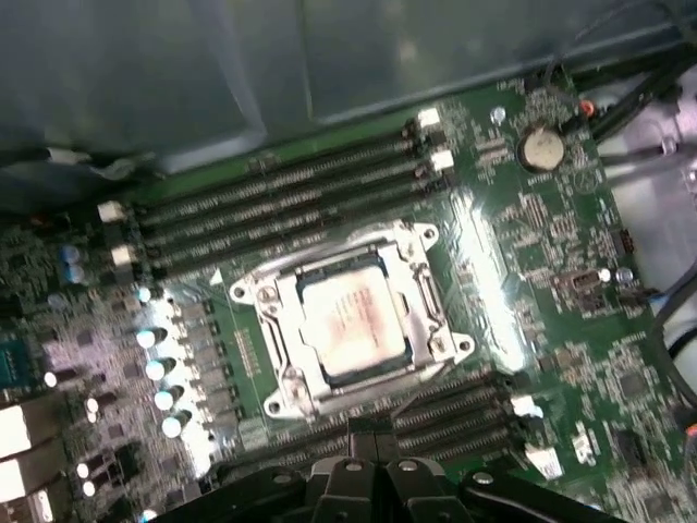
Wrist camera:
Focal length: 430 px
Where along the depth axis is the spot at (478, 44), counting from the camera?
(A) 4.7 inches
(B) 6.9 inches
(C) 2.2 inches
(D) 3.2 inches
B
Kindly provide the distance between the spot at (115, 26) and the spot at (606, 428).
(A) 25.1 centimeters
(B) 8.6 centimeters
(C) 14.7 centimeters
A
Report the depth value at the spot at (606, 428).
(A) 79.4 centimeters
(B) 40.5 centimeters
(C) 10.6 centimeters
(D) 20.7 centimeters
D
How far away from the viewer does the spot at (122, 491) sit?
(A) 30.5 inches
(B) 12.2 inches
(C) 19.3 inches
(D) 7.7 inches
D
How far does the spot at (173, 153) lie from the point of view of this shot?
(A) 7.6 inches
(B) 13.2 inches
A
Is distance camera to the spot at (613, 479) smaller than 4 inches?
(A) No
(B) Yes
A
